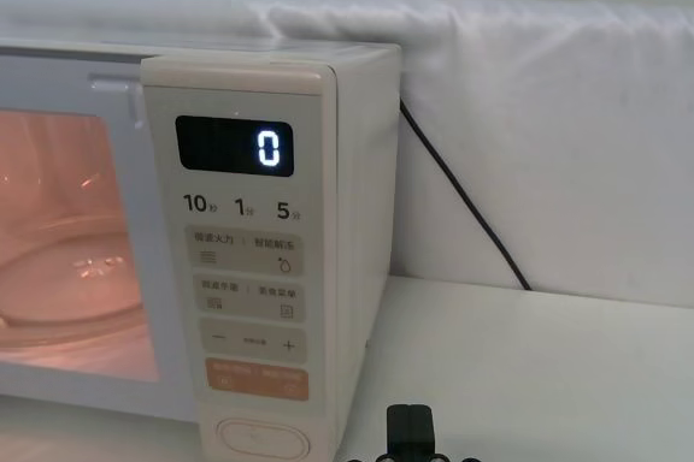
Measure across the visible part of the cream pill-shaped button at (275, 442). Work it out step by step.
True span ≈ 5.8 cm
Endpoints: (215, 430), (309, 449)
Span in pixels = √((309 - 215)² + (449 - 430)²) = 96 px
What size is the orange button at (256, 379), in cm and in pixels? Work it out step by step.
True span ≈ 5.9 cm
Endpoints: (206, 372), (307, 386)
Span in pixels = √((307 - 206)² + (386 - 372)²) = 102 px
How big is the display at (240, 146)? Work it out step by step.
True span ≈ 5.3 cm
Endpoints: (177, 142), (293, 150)
Span in pixels = √((293 - 177)² + (150 - 142)²) = 116 px
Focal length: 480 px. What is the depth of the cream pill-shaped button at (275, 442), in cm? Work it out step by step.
Distance from the camera = focal length × true span / span in pixels = 480 × 5.8 / 96 = 29.0 cm
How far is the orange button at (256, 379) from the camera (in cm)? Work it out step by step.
Distance from the camera = focal length × true span / span in pixels = 480 × 5.9 / 102 = 27.8 cm
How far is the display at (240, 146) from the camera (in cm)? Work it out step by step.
Distance from the camera = focal length × true span / span in pixels = 480 × 5.3 / 116 = 21.9 cm
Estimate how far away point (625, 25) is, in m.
0.419
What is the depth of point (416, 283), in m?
0.558
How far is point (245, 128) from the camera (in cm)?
20.2
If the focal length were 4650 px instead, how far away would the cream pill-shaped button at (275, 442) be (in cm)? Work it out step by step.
Distance from the camera = focal length × true span / span in pixels = 4650 × 5.8 / 96 = 280.9 cm
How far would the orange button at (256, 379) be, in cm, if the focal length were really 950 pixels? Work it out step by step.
Distance from the camera = focal length × true span / span in pixels = 950 × 5.9 / 102 = 55.0 cm
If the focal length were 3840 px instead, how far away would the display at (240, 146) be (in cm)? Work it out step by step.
Distance from the camera = focal length × true span / span in pixels = 3840 × 5.3 / 116 = 175.4 cm
